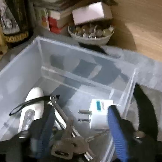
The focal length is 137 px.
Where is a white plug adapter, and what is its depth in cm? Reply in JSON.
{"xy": [99, 112], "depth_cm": 15.6}
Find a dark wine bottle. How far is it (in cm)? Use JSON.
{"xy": [11, 2], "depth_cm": 20.6}
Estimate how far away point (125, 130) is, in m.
0.083
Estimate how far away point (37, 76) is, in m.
0.238
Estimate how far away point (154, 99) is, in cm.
21.5
